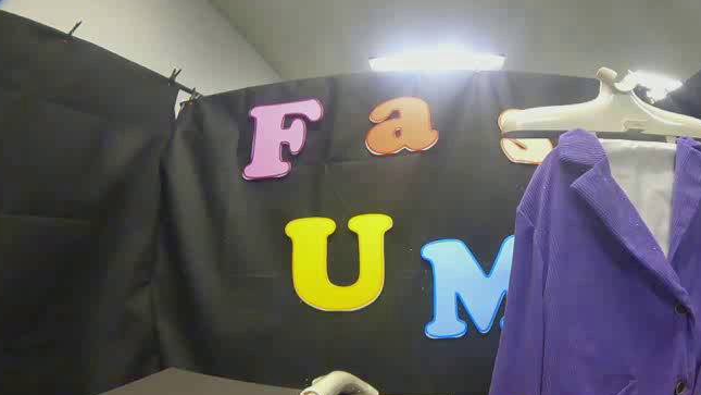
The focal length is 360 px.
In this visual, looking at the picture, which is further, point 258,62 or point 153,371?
point 258,62

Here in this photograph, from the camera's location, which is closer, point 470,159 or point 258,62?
point 470,159

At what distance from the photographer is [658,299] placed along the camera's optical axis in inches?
11.28

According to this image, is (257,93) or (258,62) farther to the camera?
(258,62)

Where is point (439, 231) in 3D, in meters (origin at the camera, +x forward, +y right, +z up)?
(0.987, 0.252, -0.107)

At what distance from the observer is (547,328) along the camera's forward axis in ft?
1.099

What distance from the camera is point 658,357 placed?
26.5 centimetres

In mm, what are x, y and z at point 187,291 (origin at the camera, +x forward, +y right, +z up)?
(974, -508, -297)

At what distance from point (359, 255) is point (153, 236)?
2.196ft

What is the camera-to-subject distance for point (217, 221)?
1073 millimetres

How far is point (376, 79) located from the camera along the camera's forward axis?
4.063 feet

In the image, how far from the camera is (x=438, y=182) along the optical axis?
1.040m

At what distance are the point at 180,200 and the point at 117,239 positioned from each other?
254 mm

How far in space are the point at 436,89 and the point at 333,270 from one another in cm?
77.1

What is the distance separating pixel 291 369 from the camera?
0.909m

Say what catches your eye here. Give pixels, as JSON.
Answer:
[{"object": "pale hanger", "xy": [615, 113]}]

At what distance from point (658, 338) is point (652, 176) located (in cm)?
24.6

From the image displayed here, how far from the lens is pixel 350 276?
99.6 centimetres
